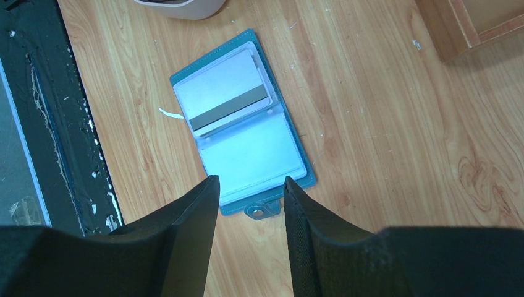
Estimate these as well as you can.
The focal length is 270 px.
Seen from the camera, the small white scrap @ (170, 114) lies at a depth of 29.2 cm.
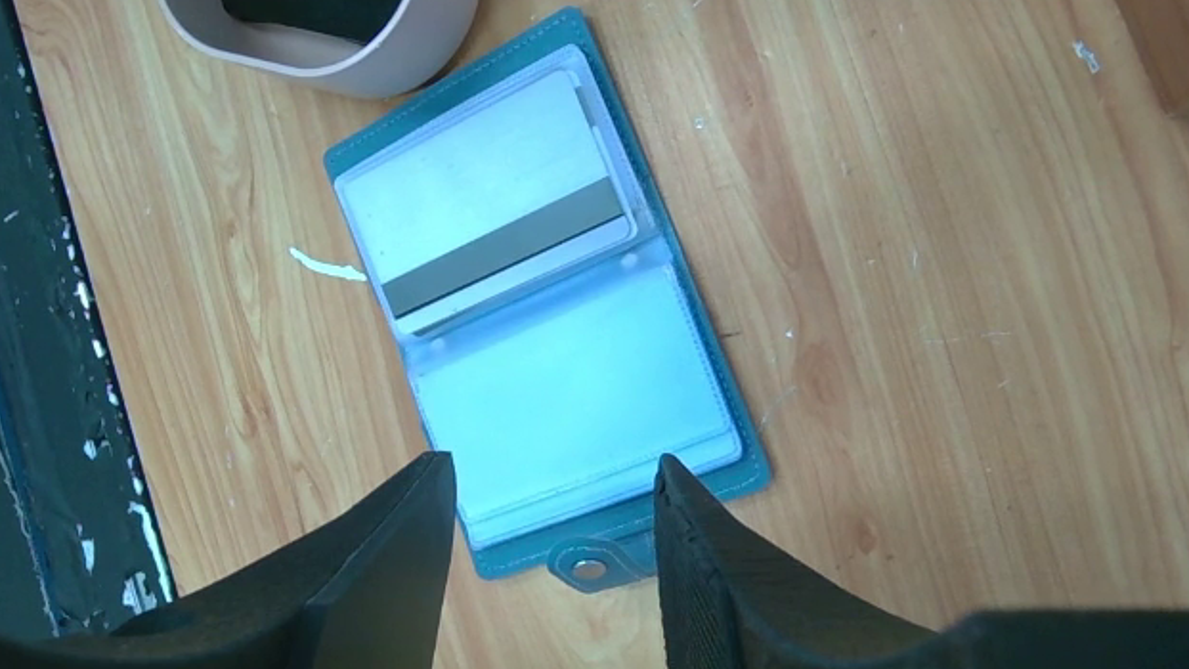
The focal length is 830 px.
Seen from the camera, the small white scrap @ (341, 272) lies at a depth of 29.3 cm.
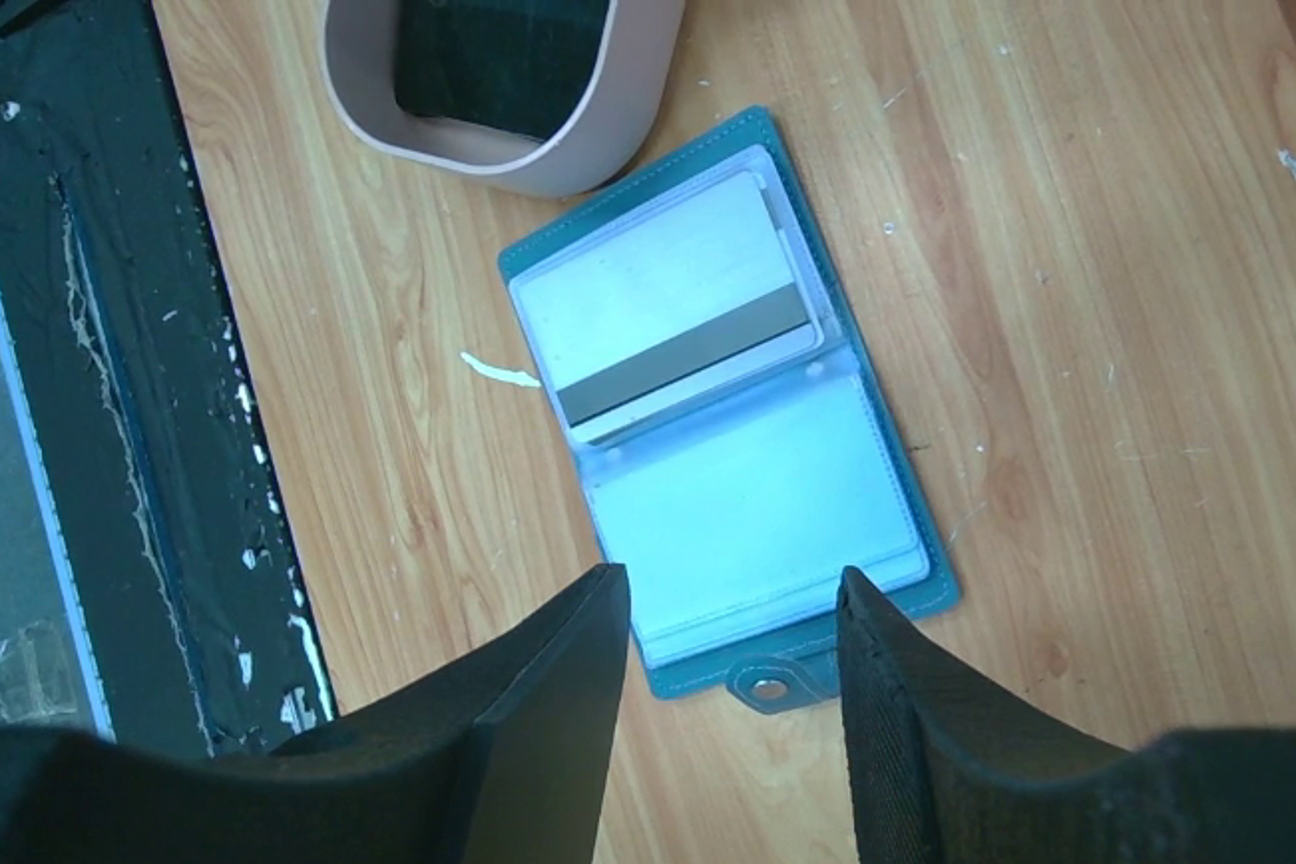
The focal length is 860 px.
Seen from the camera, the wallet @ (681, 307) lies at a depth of 25.8 cm.
